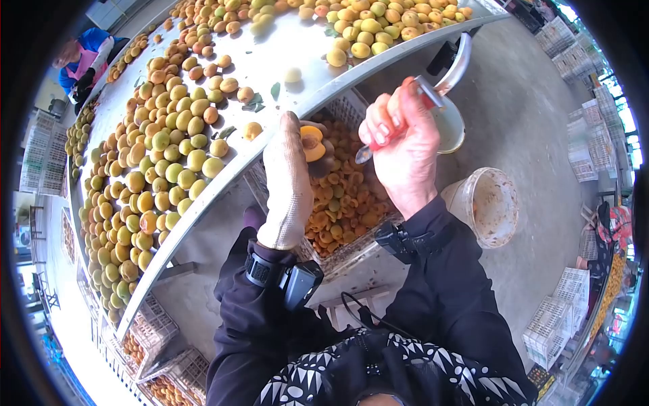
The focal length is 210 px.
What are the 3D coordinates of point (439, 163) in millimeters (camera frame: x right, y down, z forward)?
(423, -208, 728)

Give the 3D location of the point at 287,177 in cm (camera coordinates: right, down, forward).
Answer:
(-4.7, -4.0, 21.0)

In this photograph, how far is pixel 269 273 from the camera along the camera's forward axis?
0.231m

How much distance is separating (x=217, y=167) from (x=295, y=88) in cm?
20.9

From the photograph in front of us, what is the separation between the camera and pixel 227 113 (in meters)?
0.362

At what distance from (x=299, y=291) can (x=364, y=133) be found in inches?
7.70

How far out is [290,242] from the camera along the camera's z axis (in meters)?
0.235

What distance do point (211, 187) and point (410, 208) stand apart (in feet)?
0.939

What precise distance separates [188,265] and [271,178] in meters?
0.749

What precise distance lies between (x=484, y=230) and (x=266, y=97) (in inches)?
32.85

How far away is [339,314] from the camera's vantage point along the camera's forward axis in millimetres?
707

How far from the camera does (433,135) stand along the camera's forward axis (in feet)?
0.539

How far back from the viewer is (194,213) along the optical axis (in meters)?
0.282

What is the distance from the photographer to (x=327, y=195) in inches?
24.08

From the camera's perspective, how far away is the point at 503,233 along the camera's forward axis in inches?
21.46

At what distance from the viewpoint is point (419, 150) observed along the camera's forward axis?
0.579 feet

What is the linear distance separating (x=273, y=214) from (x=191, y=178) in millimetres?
218

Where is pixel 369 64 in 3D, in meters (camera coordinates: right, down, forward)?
(0.067, -0.272, 0.299)
